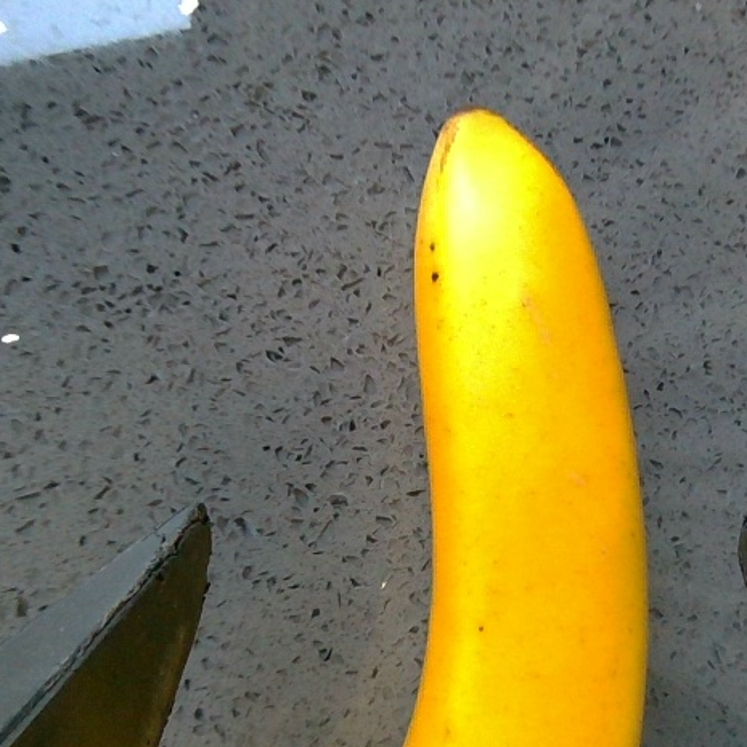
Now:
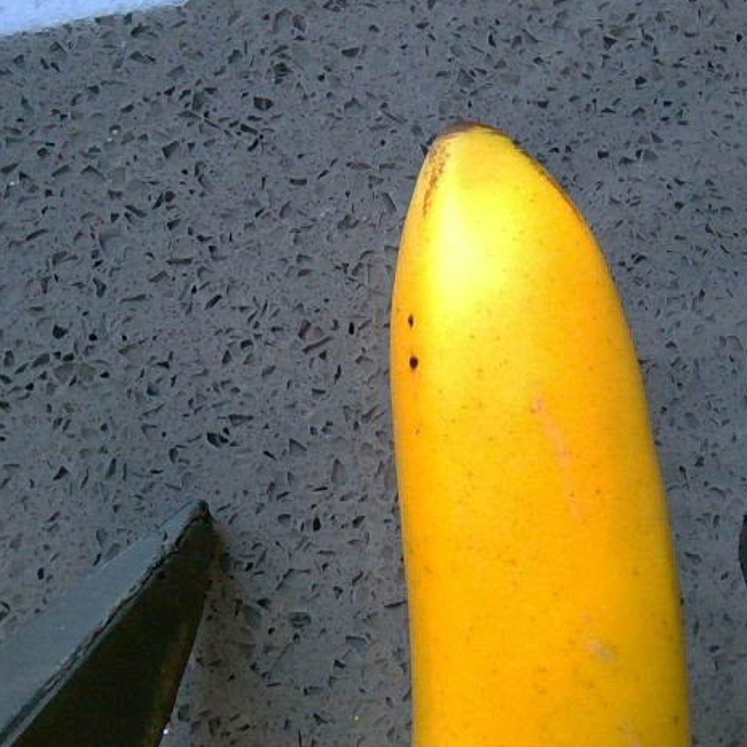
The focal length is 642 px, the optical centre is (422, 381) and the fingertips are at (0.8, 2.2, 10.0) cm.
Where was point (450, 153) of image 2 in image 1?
[459, 127]
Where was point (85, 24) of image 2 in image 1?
[173, 34]
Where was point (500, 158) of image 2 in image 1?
[497, 130]
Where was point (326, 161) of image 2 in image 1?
[359, 141]
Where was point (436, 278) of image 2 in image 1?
[449, 216]
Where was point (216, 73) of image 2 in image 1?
[272, 71]
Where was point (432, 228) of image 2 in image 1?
[446, 180]
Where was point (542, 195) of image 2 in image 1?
[529, 157]
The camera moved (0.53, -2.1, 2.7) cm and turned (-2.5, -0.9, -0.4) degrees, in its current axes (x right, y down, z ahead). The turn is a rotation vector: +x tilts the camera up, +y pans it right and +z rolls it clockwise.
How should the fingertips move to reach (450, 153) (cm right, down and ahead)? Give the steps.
In image 1: (459, 127)
Lens distortion: small
Without the rotation = (459, 127) rotated by (2.5, 0.9, 0.4) degrees = (472, 94)
Shift in y = 94 - 153 = -59 px
Pixels from centre = 94 - 381 = -287 px
Depth = (focal length · move down - pixels from centre · move ahead) / shift = (642 · (-2.1) - (-287) · 2.7) / (-59) = (-1348.2 - (-774.9)) / (-59) = -573.3 / (-59) = 9.7 cm
Right of the camera = (x - centre x) · depth / focal length = (450 - 422) · 9.7 / 642 = 0.4 cm
Down from the camera = (y - centre y) · depth / focal length = (153 - 381) · 9.7 / 642 = -3.4 cm
From the fingertips = (right, down, depth) - fingertips = (0.4, -3.4, 9.7) - (0.8, 2.2, 10.0) = (-0.4, -5.6, -0.3) cm
Between the fingers? no
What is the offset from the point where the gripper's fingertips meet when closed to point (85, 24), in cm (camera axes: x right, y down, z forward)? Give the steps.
In image 1: (173, 34)
Lens distortion: small
Without the rotation = (173, 34) rotated by (2.5, 0.9, 0.4) degrees = (181, -3)
Shift in x = 181 - 85 = 96 px
Pixels from centre = 181 - 422 = -241 px
Depth = (focal length · move right - pixels from centre · move ahead) / shift = (642 · 0.53 - (-241) · 2.7) / 96 = (340.26 - (-650.7)) / 96 = 990.96 / 96 = 10.3 cm
Right of the camera = (x - centre x) · depth / focal length = (85 - 422) · 10.3 / 642 = -5.4 cm
Down from the camera = (y - centre y) · depth / focal length = (24 - 381) · 10.3 / 642 = -5.7 cm
From the fingertips = (right, down, depth) - fingertips = (-5.4, -5.7, 10.3) - (0.8, 2.2, 10.0) = (-6.2, -7.9, 0.3) cm
Between the fingers? no
